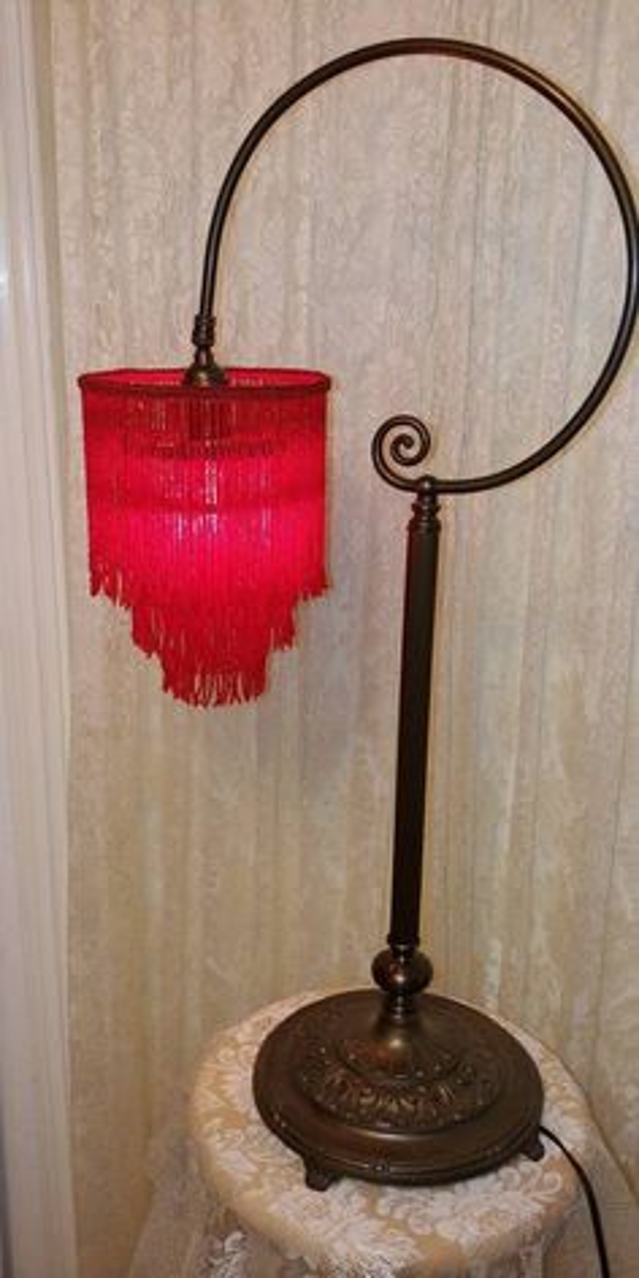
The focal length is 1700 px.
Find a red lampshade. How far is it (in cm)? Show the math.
Position in the image: (207, 515)
Opposite edges: (177, 369), (220, 702)
Size in pixels = √((220 - 177)² + (702 - 369)²) = 336 px
True size ≈ 20.9 cm
Distance = focal length · true size / size in pixels = 1700 · 20.9 / 336 = 105.7 cm
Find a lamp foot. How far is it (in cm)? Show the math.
Position in the image: (396, 1089)
Opposite edges: (255, 1076), (542, 1103)
Size in pixels = √((542 - 255)² + (1103 - 1076)²) = 288 px
True size ≈ 19.7 cm
Distance = focal length · true size / size in pixels = 1700 · 19.7 / 288 = 116.3 cm
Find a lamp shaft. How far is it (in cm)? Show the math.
Position in the image: (415, 718)
Opposite edges: (404, 946), (426, 491)
Size in pixels = √((426 - 404)² + (946 - 491)²) = 456 px
True size ≈ 30.4 cm
Distance = focal length · true size / size in pixels = 1700 · 30.4 / 456 = 113.3 cm
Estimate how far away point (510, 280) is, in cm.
126.4
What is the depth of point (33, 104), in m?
1.240
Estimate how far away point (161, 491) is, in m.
1.037
